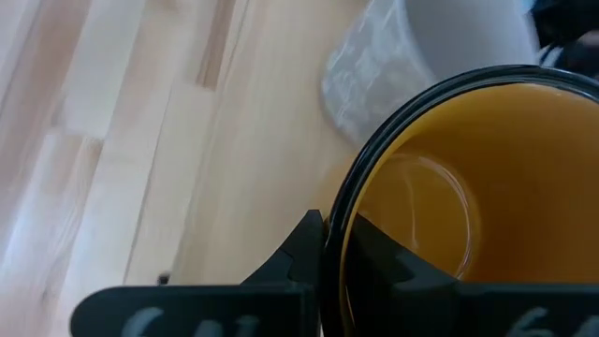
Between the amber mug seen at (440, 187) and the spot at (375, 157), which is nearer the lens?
spot at (375, 157)
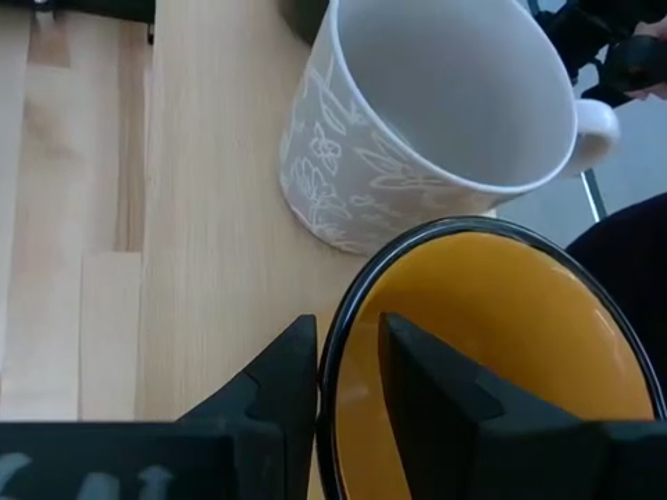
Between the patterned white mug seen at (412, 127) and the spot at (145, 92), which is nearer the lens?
patterned white mug seen at (412, 127)
